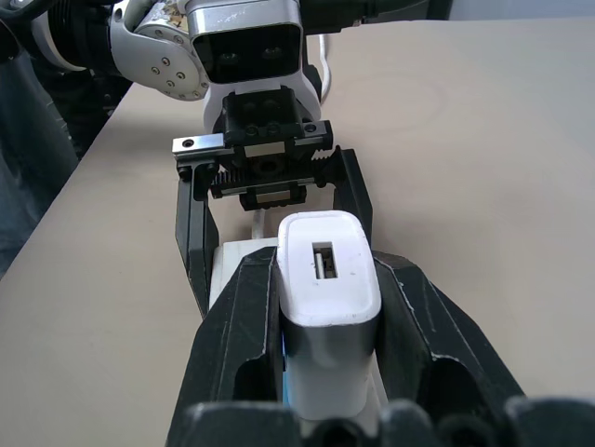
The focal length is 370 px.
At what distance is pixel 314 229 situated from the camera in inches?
3.61

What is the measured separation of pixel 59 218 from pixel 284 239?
7.92 inches

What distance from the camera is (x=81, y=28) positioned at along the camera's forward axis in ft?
0.76

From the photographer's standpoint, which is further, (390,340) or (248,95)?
(248,95)

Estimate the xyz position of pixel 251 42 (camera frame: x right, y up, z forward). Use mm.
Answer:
(-16, 67, 134)

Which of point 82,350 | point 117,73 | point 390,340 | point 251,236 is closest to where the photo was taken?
point 390,340

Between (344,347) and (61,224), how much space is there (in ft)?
0.70

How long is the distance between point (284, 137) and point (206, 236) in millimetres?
53

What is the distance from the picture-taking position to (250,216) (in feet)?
0.70

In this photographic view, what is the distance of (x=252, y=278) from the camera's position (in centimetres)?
7.9

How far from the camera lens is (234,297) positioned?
2.89 inches

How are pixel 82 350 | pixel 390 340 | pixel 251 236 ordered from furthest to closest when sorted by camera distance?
pixel 251 236 > pixel 82 350 > pixel 390 340

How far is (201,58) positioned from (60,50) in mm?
170

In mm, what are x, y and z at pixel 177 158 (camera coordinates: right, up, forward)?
(-54, 29, 167)

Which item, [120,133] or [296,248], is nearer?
[296,248]

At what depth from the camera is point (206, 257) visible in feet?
0.48

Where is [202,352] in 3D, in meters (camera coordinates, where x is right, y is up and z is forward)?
(-0.015, -0.022, 0.061)

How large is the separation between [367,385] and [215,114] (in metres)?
0.14

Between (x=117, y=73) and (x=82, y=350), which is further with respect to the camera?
(x=117, y=73)

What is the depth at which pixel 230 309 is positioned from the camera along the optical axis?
0.230 feet

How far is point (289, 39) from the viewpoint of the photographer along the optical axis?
13.6cm

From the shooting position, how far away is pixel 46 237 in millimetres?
216
